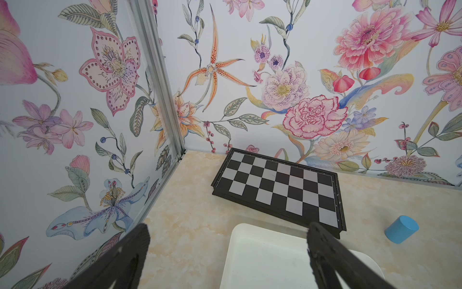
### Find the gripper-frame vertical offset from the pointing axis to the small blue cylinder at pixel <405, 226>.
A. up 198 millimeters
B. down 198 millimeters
B

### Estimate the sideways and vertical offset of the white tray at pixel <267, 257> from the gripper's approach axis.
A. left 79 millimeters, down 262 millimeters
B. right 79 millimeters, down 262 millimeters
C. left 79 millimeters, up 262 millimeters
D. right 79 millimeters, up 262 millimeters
B

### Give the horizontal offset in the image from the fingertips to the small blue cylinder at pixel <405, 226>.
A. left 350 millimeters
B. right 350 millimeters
B

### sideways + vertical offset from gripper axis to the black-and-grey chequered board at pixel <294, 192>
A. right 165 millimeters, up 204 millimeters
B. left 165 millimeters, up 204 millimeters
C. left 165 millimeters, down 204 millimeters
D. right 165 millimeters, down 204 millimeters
D

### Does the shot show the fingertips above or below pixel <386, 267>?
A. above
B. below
A

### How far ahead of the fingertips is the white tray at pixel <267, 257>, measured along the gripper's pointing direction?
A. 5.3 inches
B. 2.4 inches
A

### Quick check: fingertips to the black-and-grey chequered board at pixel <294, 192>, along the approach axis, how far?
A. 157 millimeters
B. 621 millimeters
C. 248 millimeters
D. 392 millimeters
C

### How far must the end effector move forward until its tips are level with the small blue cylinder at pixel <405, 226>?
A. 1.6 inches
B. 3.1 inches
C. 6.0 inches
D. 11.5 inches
C

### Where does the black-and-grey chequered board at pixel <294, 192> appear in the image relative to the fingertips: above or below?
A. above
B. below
A

